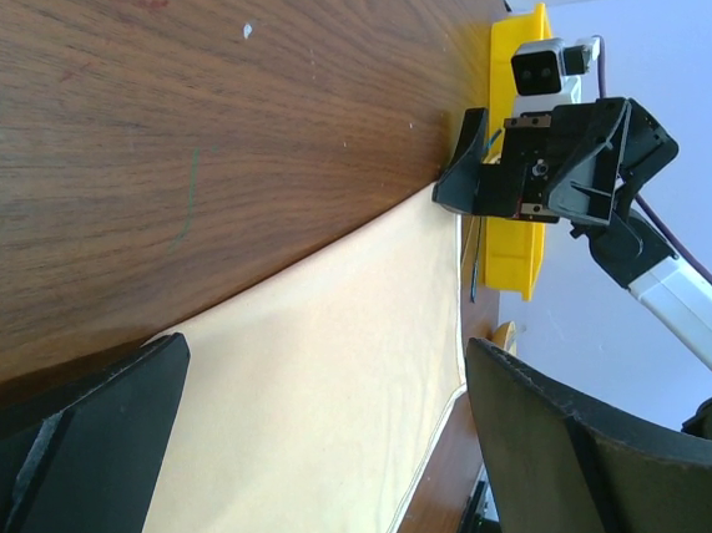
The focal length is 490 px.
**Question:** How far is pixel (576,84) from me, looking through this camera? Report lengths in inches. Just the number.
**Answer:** 16.8

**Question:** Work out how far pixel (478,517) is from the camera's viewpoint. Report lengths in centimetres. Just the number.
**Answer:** 67.9

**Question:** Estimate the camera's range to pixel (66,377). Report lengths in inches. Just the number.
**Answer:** 4.7

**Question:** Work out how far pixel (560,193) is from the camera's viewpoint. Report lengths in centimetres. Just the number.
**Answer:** 35.0

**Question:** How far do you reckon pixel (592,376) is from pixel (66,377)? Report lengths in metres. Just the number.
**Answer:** 0.911

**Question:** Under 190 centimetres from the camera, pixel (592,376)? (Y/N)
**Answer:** Y.

